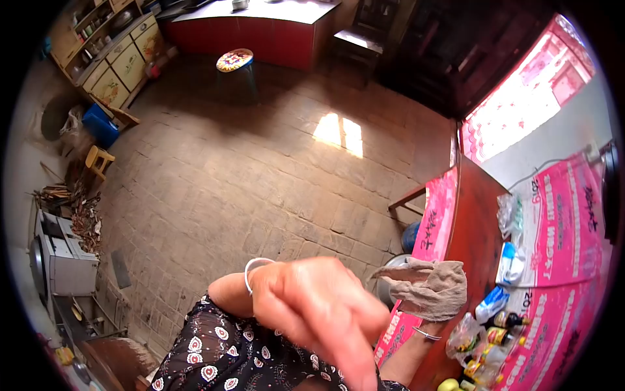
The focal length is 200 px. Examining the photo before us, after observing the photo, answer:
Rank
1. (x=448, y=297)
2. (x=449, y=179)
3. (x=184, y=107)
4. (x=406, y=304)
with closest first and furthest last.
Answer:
1. (x=448, y=297)
2. (x=406, y=304)
3. (x=449, y=179)
4. (x=184, y=107)

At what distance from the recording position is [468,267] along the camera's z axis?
526mm

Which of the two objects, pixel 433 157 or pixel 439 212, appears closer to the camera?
pixel 439 212

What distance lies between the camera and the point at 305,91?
5.462ft

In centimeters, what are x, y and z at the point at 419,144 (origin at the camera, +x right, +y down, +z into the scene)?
(99.0, -45.7, 162.8)

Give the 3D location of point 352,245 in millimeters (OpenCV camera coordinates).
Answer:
(273, 344, 1307)

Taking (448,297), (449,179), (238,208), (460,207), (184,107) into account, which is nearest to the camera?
(448,297)

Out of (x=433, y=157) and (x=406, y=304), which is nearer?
(x=406, y=304)

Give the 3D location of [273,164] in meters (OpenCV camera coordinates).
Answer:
(-0.280, -0.216, 1.436)

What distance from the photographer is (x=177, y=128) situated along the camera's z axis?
1457mm

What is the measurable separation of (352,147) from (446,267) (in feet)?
4.392

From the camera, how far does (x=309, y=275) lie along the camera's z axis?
0.109m

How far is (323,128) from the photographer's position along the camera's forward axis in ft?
5.075

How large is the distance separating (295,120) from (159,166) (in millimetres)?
1292

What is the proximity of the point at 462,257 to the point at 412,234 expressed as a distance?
0.679 m

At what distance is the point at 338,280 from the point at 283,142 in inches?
58.12

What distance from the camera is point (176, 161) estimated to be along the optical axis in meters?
1.418

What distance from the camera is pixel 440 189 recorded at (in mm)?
778

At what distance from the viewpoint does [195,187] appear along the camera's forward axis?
1355 millimetres

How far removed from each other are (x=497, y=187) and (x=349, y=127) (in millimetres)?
1210

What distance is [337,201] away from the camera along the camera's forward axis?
1.399 metres

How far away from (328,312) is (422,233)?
823 millimetres
